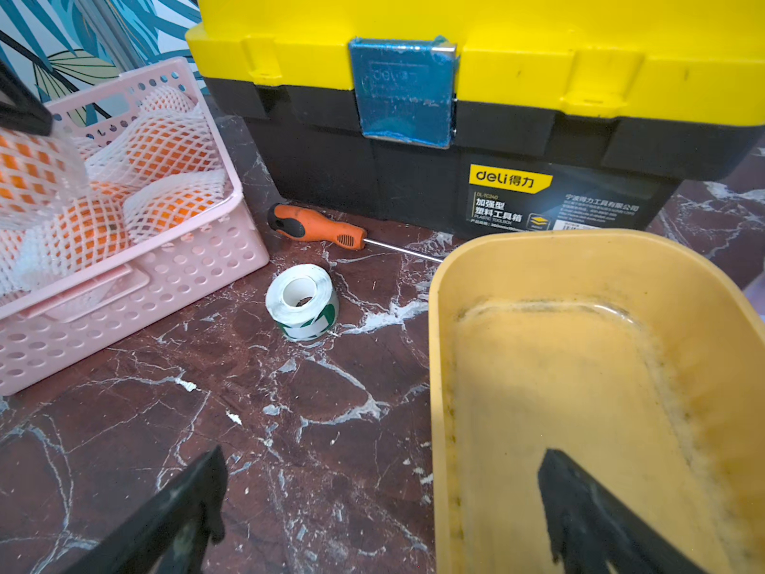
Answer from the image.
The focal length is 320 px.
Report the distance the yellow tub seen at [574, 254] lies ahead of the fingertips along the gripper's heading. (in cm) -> 14.0 cm from the fingertips.
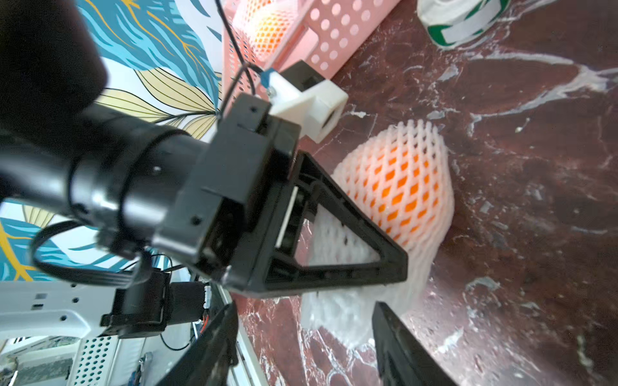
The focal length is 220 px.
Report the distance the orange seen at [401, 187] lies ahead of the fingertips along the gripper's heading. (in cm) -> 5.3 cm from the fingertips.
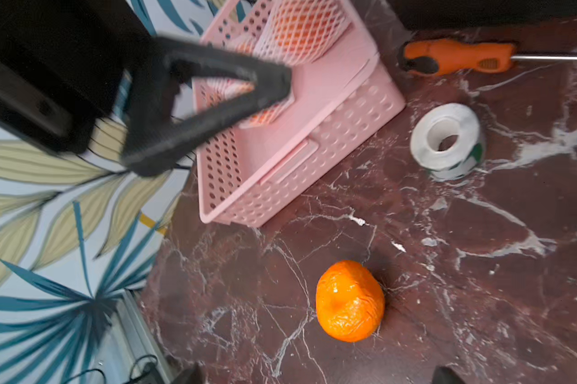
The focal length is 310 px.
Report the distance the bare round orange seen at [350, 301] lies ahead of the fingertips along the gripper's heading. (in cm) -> 13.2 cm from the fingertips.
